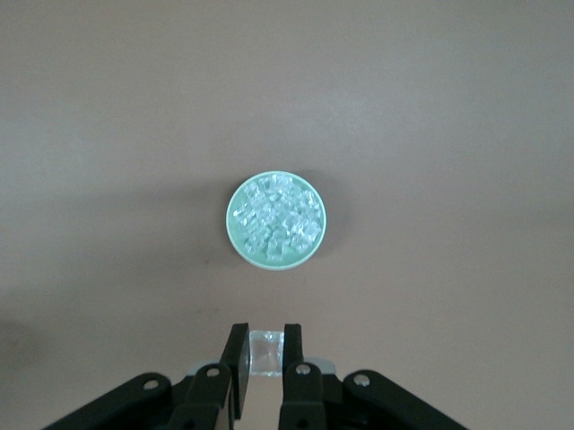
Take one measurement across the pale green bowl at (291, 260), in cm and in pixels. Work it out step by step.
Actual size ~ 13.5 cm
Edge pixels: (226, 220), (326, 220)
Size in pixels = 326 - 226 = 100 px
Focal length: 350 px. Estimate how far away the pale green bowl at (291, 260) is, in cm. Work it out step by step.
Distance = focal length * actual size / size in pixels = 350 * 13.5 / 100 = 47.2 cm
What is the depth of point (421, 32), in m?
0.471
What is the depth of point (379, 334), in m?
0.556
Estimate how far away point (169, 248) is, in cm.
52.7
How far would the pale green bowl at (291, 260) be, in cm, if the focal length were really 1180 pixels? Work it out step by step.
Distance = focal length * actual size / size in pixels = 1180 * 13.5 / 100 = 159.3 cm
